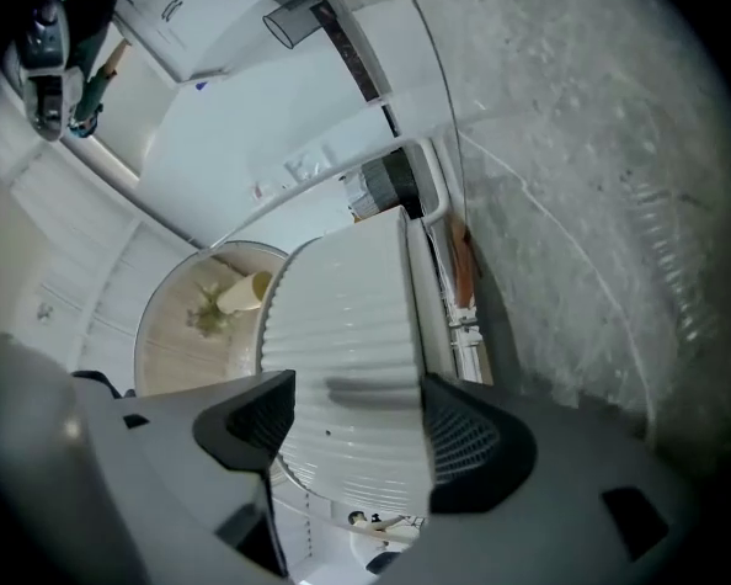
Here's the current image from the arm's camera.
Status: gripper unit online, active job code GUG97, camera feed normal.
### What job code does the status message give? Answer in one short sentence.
The job code is GUG97.

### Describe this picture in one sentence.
A wide-angle view past two black-padded gripper fingers shows a white ribbed object between them, with a round-edged area holding a pale cup-like item and some greenery beside it, and a grey, scuffed surface on the right.

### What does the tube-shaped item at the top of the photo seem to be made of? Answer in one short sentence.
It seems to be made of clear plastic or glass.

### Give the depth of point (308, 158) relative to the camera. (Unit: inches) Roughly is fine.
40

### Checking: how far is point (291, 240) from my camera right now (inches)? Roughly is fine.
84

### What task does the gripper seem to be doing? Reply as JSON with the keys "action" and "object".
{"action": "grasping or reaching for", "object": "white ribbed object"}

